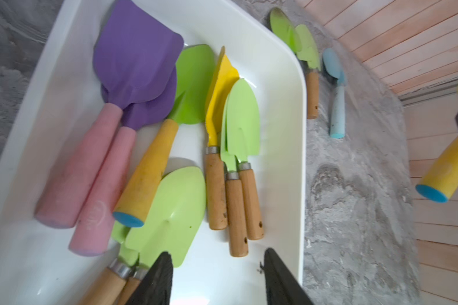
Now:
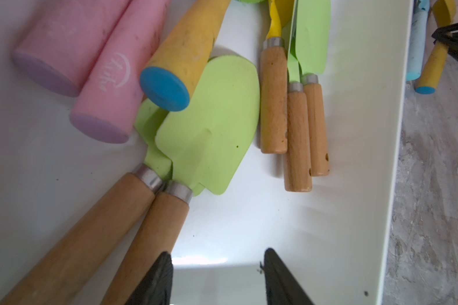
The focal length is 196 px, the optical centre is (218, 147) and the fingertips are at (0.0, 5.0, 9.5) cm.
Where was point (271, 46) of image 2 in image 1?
[210, 152]
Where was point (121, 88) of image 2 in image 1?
[100, 225]
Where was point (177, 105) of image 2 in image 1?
[136, 226]
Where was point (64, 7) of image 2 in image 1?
[66, 181]
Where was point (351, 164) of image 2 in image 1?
[281, 224]
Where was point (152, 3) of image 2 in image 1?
[120, 156]
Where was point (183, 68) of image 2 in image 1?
[138, 207]
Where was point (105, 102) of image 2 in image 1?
[90, 237]
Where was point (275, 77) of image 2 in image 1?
[213, 175]
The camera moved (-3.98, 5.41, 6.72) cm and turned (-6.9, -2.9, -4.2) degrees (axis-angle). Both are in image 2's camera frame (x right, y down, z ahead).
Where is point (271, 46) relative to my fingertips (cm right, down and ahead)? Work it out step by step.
In image 1: (210, 152)
Lens distortion: small, but non-square pixels can throw off triangulation
Depth ≈ 15.5 cm
Right of the camera ≈ 4.2 cm
Down from the camera ≈ -7.5 cm
Offset = (right, down, depth) - fingertips = (4.2, -7.5, 15.5) - (0.0, 5.0, 9.5) = (4.2, -12.5, 6.0) cm
Would closing now pinch that exact spot? no
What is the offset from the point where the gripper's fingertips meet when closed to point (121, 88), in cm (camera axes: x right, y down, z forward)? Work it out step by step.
In image 1: (100, 225)
Lens distortion: small, but non-square pixels can throw off triangulation
Depth ≈ 8.8 cm
Right of the camera = (x - centre x) × depth / focal length = (121 - 218) × 8.8 / 196 = -4.4 cm
Down from the camera = (y - centre y) × depth / focal length = (88 - 147) × 8.8 / 196 = -2.6 cm
Offset = (right, down, depth) - fingertips = (-4.4, -2.6, 8.8) - (0.0, 5.0, 9.5) = (-4.4, -7.6, -0.7) cm
Would closing now pinch that exact spot? no
